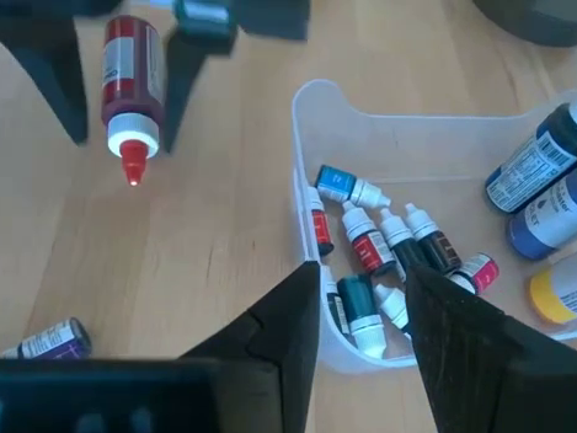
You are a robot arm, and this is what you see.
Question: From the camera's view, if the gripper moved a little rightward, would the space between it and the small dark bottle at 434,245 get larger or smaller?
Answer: Smaller

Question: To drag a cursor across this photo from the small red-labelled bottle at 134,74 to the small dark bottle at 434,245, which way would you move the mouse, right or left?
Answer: Right

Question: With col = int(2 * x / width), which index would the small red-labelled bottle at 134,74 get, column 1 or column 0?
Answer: Column 0

